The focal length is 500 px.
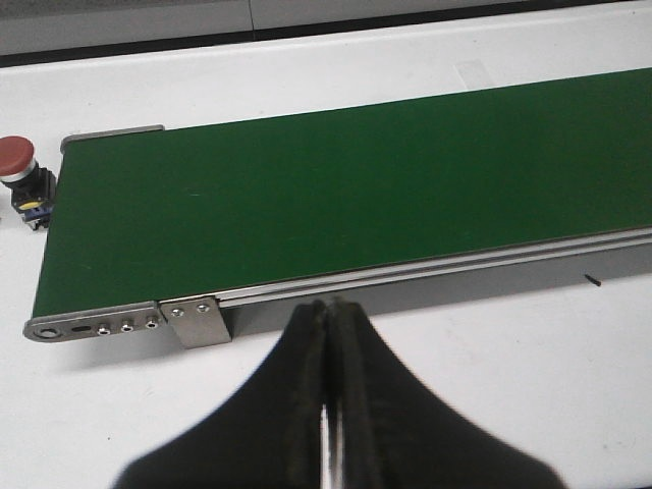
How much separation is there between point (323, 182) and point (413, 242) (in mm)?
79

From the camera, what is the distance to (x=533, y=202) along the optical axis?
344mm

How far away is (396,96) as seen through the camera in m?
0.511

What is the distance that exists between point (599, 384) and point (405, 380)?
0.320 metres

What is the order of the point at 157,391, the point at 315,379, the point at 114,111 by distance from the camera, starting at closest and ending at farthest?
1. the point at 315,379
2. the point at 157,391
3. the point at 114,111

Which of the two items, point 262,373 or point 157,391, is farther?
point 157,391

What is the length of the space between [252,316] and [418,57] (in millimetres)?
339

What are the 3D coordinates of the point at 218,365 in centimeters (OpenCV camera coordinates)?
(-7.7, 10.1, 35.4)

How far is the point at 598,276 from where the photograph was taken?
1.275 ft

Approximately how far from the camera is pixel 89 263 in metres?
0.323

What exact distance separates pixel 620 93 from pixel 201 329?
371 mm

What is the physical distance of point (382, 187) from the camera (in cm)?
35.4

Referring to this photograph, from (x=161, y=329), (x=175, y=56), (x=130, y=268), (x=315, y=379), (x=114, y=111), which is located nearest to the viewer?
(x=315, y=379)

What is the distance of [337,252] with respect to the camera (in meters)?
0.324

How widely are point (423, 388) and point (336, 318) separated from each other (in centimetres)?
3.1

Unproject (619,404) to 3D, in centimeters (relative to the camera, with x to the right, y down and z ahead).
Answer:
(19.3, 12.1, 33.2)

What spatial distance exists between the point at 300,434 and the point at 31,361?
0.362 m

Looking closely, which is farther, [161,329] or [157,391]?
[161,329]

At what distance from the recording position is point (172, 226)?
1.111 ft

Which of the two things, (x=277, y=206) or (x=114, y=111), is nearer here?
(x=277, y=206)

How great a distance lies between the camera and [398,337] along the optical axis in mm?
364

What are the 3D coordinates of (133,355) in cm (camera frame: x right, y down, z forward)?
(-13.8, 9.5, 35.9)

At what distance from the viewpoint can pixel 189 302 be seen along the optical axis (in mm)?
308
